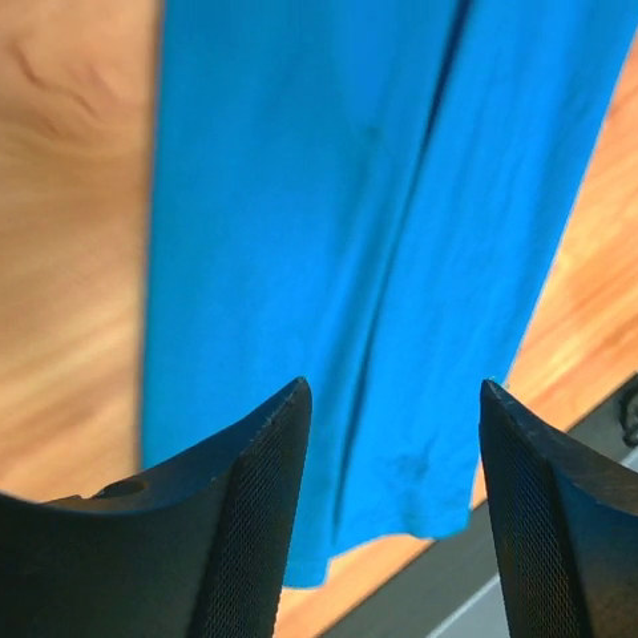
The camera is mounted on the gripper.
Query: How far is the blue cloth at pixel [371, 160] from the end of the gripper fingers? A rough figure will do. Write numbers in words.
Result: eleven centimetres
